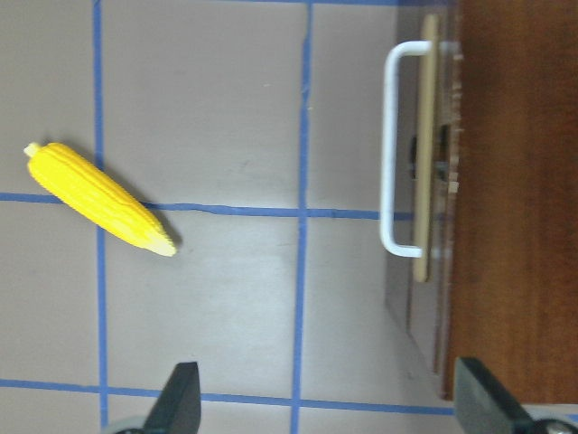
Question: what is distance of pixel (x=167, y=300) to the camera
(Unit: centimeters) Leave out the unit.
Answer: 53.3

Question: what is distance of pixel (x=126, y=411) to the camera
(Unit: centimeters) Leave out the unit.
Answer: 56.2

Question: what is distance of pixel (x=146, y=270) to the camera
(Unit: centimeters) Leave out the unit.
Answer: 52.9

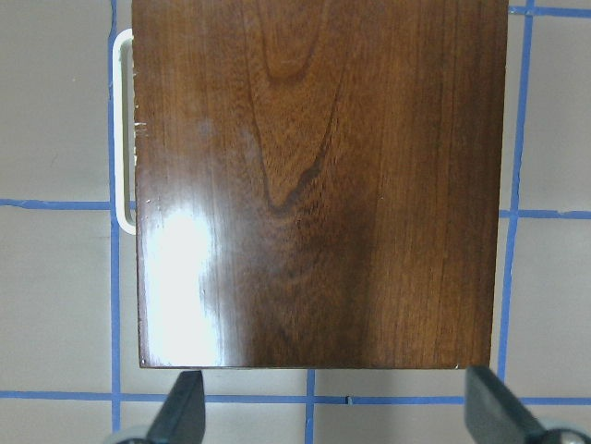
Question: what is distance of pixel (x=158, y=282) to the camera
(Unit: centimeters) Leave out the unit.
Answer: 30.9

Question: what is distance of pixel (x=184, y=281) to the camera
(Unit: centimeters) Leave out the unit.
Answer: 31.0

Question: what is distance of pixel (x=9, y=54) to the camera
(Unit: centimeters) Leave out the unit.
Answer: 49.5

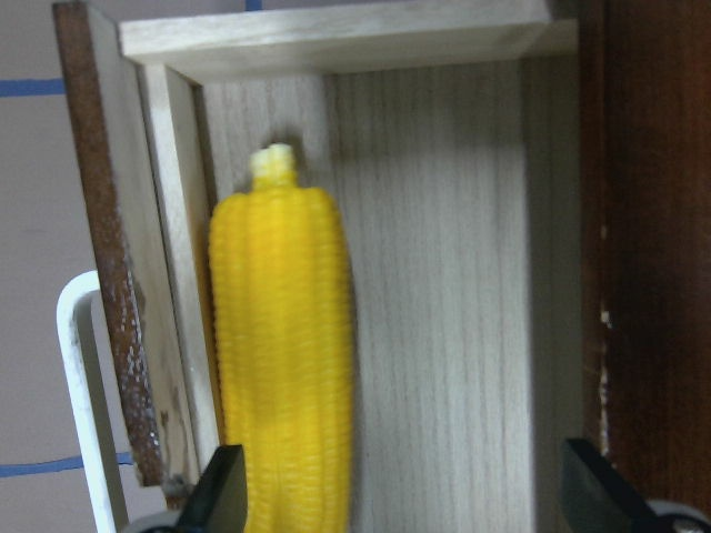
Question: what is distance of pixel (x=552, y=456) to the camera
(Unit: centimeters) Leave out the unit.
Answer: 27.6

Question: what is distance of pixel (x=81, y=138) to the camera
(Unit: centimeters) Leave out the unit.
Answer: 16.7

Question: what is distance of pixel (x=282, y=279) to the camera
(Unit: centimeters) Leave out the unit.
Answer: 20.5

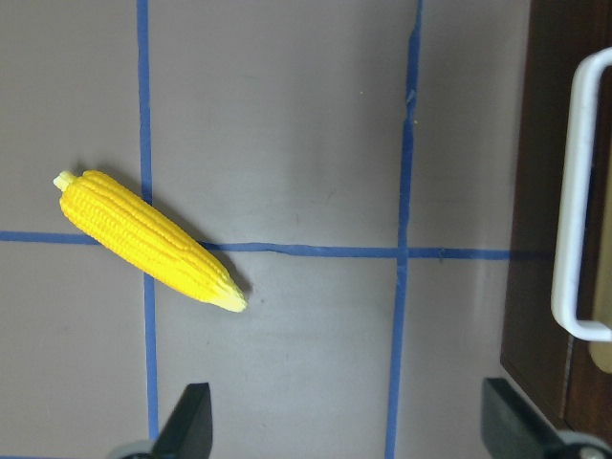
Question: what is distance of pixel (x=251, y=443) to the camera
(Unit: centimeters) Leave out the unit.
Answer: 48.3

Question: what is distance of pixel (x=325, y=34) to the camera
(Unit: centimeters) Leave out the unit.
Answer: 39.8

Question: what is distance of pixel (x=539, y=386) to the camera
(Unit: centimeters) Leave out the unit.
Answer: 36.3

